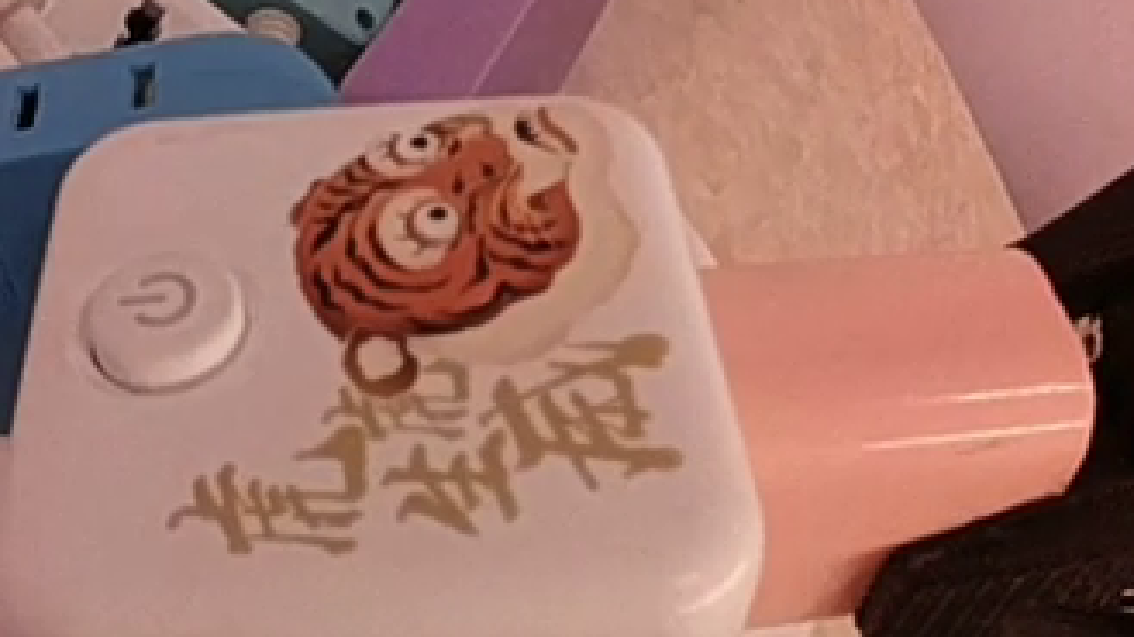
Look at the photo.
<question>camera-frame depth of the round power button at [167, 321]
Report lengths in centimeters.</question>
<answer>That's 8.8 centimeters.</answer>
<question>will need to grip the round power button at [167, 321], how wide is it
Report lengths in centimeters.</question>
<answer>Best guess: 1.2 centimeters.</answer>
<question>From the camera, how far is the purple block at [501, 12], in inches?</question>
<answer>The camera is 11.3 inches from the purple block at [501, 12].</answer>
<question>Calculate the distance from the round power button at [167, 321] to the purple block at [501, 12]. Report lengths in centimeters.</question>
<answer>Approximately 21.8 centimeters.</answer>
